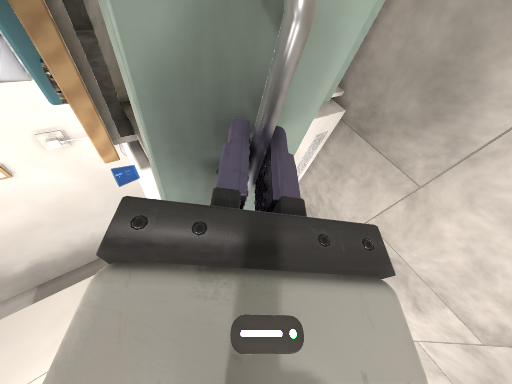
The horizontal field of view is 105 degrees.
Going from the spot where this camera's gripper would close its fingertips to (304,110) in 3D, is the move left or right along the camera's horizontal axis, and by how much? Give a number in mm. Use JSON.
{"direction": "right", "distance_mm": 43}

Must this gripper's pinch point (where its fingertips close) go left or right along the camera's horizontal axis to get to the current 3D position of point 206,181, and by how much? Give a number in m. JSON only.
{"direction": "left", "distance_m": 0.040}

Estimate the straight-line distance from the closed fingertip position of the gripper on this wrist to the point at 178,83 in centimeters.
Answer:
5.5

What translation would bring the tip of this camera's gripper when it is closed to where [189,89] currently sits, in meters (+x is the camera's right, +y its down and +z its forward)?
(-0.031, -0.020, -0.033)

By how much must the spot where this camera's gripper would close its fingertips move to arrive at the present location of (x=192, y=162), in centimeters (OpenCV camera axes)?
(-4.3, 0.9, 0.9)

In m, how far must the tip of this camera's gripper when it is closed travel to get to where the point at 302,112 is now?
0.07

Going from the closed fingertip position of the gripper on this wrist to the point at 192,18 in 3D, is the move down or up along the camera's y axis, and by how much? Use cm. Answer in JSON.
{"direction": "up", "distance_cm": 3.6}

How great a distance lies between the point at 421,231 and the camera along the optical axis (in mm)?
799

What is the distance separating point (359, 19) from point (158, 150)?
14.8 cm

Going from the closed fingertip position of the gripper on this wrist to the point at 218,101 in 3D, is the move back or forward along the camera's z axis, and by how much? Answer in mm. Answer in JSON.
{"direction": "back", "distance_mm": 18}

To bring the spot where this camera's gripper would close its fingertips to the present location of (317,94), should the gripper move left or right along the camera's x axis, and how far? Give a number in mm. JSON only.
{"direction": "right", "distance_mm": 52}

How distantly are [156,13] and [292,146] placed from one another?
0.16m

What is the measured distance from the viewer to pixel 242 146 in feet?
0.32

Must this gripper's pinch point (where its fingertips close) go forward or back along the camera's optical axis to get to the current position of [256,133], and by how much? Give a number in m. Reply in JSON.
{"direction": "back", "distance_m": 0.032}

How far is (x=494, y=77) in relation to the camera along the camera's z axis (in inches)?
20.40

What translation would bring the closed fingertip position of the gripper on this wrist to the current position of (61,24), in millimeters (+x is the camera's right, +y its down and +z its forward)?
(-266, -201, 142)

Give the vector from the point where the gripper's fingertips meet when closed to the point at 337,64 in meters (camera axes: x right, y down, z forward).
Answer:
(0.062, -0.065, 0.017)

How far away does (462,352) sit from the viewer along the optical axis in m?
0.84

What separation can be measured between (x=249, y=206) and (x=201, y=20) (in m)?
0.21

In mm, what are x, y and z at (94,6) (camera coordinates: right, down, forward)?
(-279, -321, 339)
